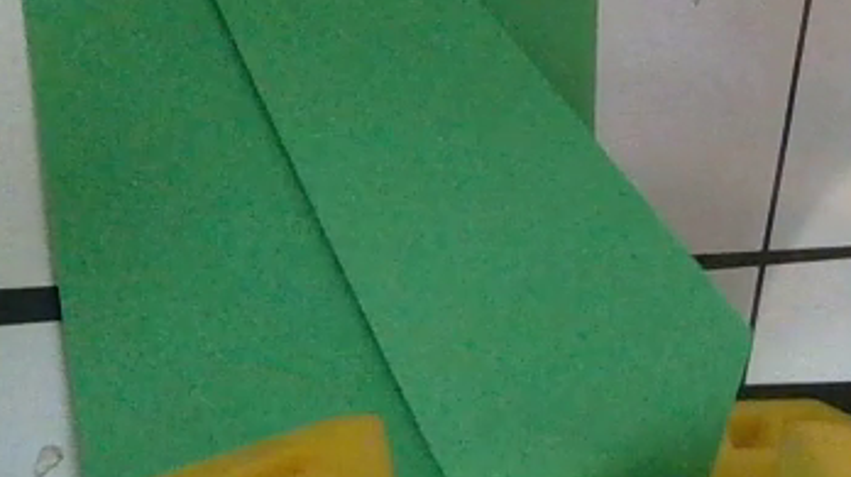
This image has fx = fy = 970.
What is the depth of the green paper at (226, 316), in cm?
11.3
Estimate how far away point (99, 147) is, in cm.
10.7
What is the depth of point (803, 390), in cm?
19.3
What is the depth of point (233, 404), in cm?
12.2
